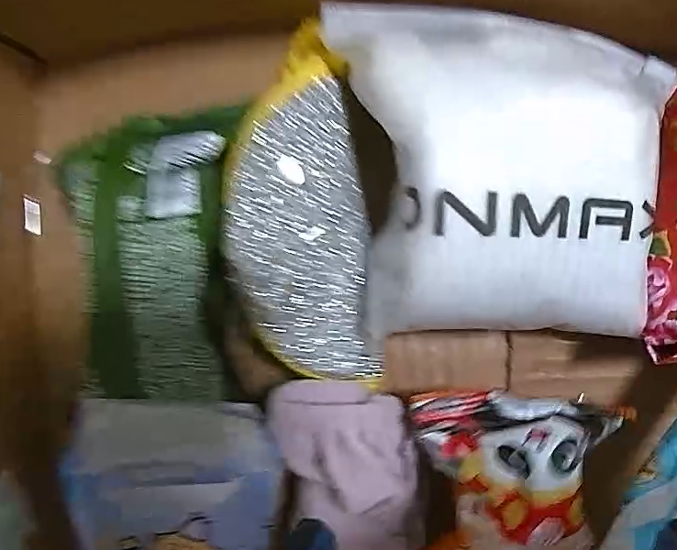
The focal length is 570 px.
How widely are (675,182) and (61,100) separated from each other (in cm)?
25.4

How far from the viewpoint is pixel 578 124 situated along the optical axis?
0.167 meters

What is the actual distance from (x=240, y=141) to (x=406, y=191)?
0.196 feet

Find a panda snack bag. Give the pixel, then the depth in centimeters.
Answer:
[515, 487], 17.5 centimeters

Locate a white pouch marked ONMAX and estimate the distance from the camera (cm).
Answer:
(515, 183), 16.9 cm

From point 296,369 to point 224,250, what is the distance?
4.8 centimetres

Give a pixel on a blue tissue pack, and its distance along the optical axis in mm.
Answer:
(172, 504), 174 mm

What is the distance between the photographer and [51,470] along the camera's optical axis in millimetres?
209

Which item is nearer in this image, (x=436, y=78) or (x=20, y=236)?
(x=436, y=78)

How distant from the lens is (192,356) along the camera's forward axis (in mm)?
201

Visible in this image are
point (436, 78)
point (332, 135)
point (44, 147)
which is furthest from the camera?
point (44, 147)

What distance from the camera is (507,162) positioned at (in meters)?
0.168

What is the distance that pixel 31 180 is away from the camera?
0.685ft

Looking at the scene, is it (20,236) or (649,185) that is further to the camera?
(20,236)

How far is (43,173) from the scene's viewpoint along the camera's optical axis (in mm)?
217

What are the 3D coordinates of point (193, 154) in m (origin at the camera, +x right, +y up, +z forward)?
(-0.052, 0.043, 0.192)

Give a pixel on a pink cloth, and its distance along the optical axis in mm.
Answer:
(356, 477), 187 mm

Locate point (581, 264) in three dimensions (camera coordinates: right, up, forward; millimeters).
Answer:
(79, 5, 174)

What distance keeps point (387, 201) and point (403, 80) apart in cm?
4.4

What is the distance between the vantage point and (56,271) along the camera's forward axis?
8.82 inches

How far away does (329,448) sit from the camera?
0.187 m
